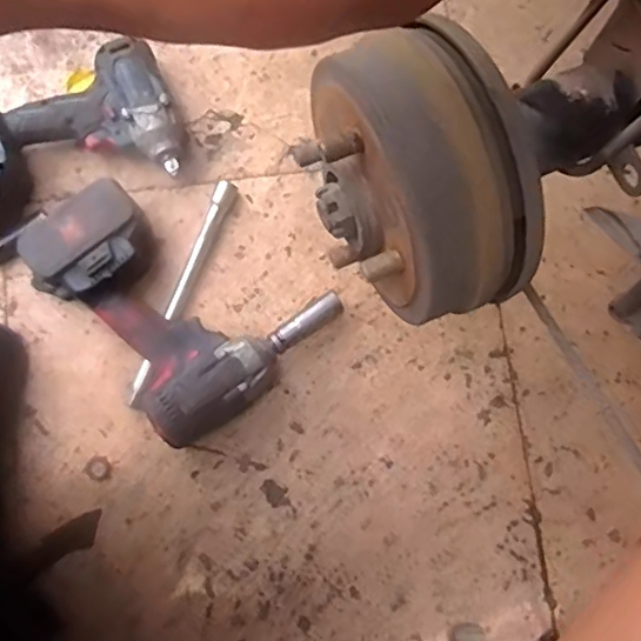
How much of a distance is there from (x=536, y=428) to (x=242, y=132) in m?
0.430

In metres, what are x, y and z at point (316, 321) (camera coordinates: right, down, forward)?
(-0.003, 0.001, 0.644)

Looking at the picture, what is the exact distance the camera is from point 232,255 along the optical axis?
27.03 inches

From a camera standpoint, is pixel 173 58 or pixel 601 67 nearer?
pixel 601 67

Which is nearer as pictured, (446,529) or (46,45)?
(446,529)

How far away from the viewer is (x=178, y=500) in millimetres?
641

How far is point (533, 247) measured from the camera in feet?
1.185

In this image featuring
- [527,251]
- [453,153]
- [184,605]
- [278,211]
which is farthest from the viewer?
[278,211]

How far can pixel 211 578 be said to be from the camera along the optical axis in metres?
0.627

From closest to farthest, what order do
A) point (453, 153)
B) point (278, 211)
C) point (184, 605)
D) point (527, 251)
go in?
point (453, 153), point (527, 251), point (184, 605), point (278, 211)

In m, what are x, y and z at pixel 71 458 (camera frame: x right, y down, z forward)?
(-0.242, 0.134, 0.643)

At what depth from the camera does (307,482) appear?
64.8 centimetres

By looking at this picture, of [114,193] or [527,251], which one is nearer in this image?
[527,251]

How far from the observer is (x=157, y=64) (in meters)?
0.689

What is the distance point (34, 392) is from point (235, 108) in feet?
1.179

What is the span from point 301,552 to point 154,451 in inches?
6.77

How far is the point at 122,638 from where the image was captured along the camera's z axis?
60.9 centimetres

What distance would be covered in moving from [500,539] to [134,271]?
1.473ft

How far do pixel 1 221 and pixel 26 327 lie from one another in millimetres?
117

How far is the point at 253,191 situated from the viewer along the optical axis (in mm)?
695

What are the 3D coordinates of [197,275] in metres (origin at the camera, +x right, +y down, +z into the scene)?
(-0.126, -0.045, 0.676)

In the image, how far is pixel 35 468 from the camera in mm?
637

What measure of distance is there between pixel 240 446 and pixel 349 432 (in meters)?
0.108
